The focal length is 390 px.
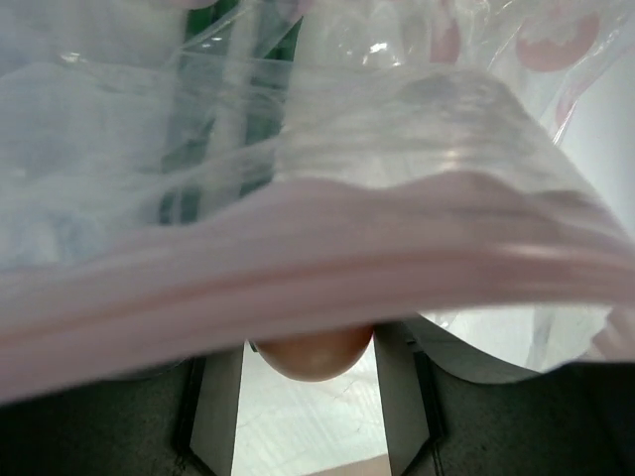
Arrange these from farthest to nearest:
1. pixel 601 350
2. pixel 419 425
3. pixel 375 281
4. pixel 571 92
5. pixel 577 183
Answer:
1. pixel 601 350
2. pixel 577 183
3. pixel 571 92
4. pixel 375 281
5. pixel 419 425

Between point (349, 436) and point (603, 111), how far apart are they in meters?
0.221

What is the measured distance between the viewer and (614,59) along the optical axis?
191mm

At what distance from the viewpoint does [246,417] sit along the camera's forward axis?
7.16 inches

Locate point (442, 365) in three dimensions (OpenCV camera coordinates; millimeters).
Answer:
(23, 23, 71)

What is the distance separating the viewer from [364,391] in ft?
0.670

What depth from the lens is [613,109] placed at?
0.669ft

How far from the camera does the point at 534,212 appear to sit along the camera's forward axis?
7.95 inches

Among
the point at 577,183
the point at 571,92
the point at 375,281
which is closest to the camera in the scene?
the point at 375,281

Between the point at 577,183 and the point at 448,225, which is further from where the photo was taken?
the point at 577,183

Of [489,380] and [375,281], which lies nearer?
[489,380]

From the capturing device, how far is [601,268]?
0.754ft

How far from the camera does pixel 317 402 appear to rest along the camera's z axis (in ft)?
0.640

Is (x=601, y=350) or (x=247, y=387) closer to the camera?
(x=247, y=387)

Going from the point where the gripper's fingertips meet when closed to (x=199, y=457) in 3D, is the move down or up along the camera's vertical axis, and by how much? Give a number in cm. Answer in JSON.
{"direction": "down", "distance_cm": 2.2}

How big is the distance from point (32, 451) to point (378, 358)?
0.099 meters

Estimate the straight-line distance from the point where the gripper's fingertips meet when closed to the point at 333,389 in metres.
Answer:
0.073

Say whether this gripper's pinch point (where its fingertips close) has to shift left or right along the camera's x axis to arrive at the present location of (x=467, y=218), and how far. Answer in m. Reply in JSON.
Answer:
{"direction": "right", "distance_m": 0.073}

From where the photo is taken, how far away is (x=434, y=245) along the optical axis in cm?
17.4

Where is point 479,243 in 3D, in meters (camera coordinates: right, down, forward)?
(0.078, 0.001, 0.187)

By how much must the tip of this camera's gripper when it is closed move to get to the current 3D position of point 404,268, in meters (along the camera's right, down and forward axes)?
(0.039, -0.008, 0.020)

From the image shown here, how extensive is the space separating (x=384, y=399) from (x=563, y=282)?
0.159 m

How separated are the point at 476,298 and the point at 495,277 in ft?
0.048

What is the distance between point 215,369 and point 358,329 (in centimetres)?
4.4

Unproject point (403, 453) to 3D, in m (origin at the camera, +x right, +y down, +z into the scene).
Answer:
(0.020, 0.049, 0.089)

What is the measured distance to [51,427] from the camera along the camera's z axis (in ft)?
0.124
